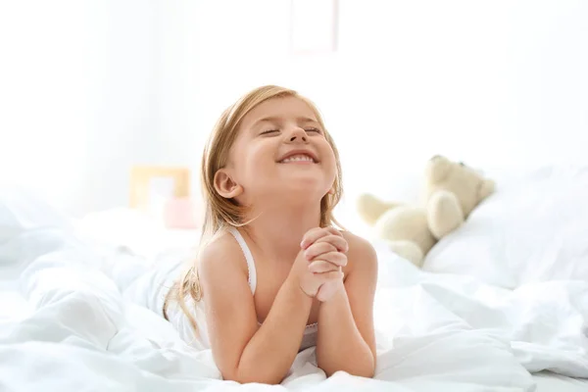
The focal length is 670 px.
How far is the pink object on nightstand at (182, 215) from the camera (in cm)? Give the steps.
Opposite edges: (163, 215), (200, 215)
True span ≈ 16.1 cm
Span in pixels = 200 − 163 = 37 px
Depth = focal length × true span ÷ span in pixels = 670 × 16.1 ÷ 37 = 291.5 cm
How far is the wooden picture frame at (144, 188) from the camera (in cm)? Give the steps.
Opposite edges: (129, 187), (190, 187)
True span ≈ 31.2 cm
Span in pixels = 190 − 129 = 61 px
Depth = focal length × true span ÷ span in pixels = 670 × 31.2 ÷ 61 = 342.7 cm
